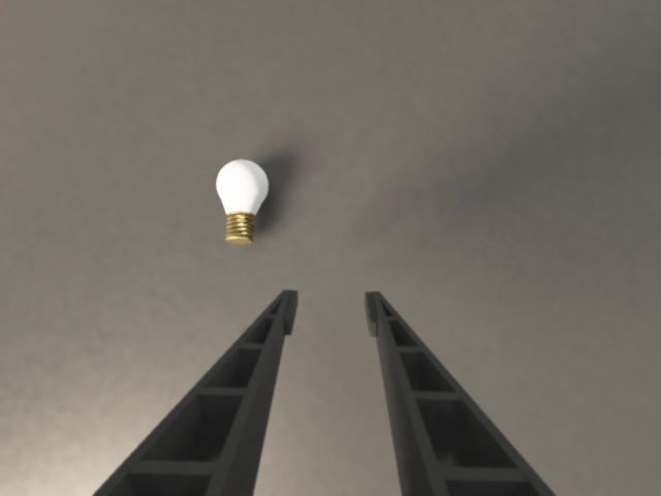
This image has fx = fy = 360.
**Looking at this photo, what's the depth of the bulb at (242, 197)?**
about 151 mm

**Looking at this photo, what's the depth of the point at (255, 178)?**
about 152 mm

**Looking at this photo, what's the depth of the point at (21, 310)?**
about 164 mm

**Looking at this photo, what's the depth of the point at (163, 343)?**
about 157 mm

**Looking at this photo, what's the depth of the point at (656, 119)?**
about 170 mm

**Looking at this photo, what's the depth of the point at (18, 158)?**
about 181 mm

